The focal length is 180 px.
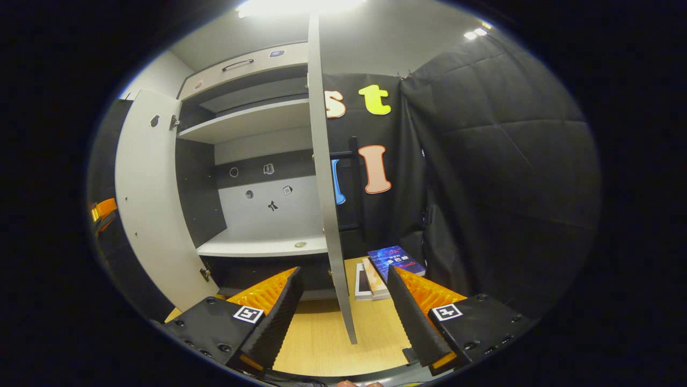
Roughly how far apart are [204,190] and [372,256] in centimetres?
81.7

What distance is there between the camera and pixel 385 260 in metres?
0.71

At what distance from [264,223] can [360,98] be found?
974 millimetres

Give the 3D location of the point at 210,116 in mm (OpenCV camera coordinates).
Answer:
(-558, -379, 471)

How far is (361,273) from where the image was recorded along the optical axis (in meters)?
0.72

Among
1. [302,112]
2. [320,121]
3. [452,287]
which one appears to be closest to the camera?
[320,121]

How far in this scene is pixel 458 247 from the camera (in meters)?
0.80

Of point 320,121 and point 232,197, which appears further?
point 232,197

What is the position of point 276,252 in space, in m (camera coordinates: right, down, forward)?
(-0.198, 0.181, 0.444)

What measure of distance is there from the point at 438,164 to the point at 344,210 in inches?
23.75

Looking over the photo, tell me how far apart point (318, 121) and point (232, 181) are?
0.64 meters

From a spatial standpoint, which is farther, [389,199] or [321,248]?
[389,199]

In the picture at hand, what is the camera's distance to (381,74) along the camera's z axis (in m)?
0.93

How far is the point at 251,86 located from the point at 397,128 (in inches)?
35.14

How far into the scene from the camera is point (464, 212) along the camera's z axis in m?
0.71

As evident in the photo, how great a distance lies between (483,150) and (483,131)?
0.295 ft

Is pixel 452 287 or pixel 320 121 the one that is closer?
pixel 320 121

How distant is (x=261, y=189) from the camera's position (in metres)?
0.65

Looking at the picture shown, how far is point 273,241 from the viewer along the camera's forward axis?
1.729 ft

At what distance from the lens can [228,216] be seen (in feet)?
2.07

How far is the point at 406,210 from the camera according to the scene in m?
1.05

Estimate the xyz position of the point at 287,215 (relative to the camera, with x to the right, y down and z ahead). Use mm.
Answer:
(-237, 85, 685)

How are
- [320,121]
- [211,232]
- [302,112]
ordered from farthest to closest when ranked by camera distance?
1. [211,232]
2. [302,112]
3. [320,121]
